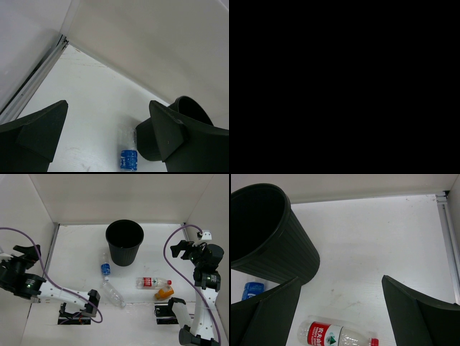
closest to cam between the surface at (454, 192) and the red-label bottle at (338, 335)? Tell me briefly. The red-label bottle at (338, 335), by the look of it.
please estimate depth for the surface at (252, 289)
Round it. Answer in a sentence. I'd say 49 cm.
Hey, which is nearer the camera, the surface at (321, 243) or the surface at (258, 193)? Tell me briefly. The surface at (258, 193), I think.
Which one is more in the foreground, the surface at (252, 302) or the surface at (349, 197)? Tell me briefly. Closer: the surface at (252, 302)
depth from camera for the surface at (318, 187)
Round it. Tell me briefly. 65 cm from the camera.
